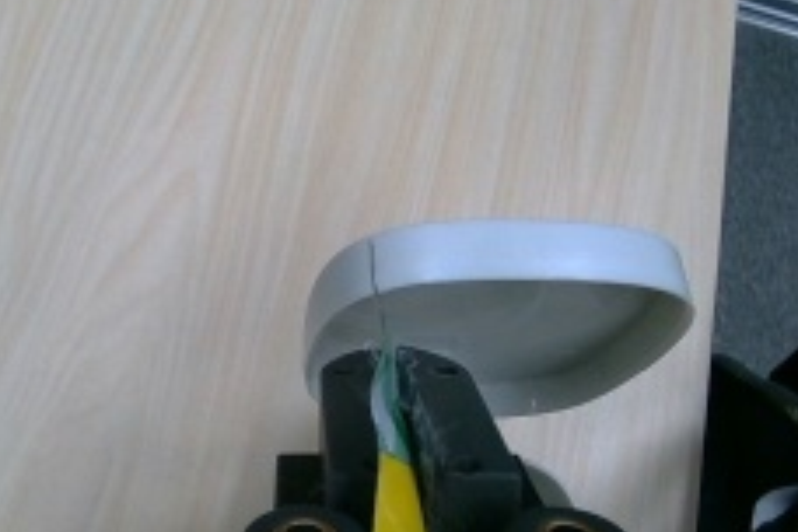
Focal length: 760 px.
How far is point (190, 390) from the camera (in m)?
0.30
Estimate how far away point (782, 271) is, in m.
1.12
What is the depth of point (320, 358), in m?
0.16
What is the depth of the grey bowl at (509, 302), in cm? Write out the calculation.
Real size: about 7.3 cm
Edges: (306, 318), (691, 318)
Apparent size = 691 - 306 = 385 px
Distance = focal length * real size / apparent size = 760 * 7.3 / 385 = 14.4 cm
